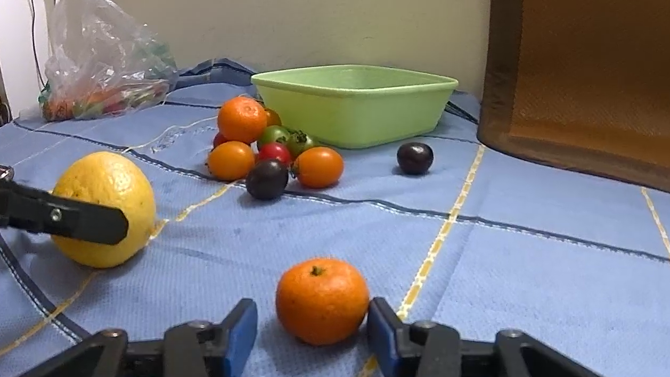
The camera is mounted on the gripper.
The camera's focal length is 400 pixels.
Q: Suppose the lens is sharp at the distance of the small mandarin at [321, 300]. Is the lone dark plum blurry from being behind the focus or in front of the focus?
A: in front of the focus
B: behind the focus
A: B
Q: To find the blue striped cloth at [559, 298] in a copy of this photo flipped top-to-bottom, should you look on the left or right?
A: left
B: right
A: B
